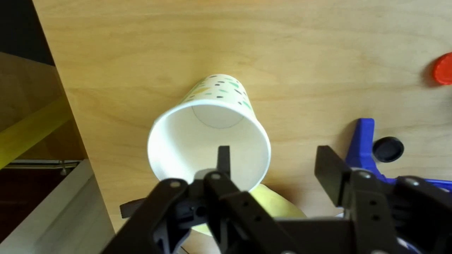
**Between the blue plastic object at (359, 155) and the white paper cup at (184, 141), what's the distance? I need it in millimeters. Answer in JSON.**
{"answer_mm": 186}

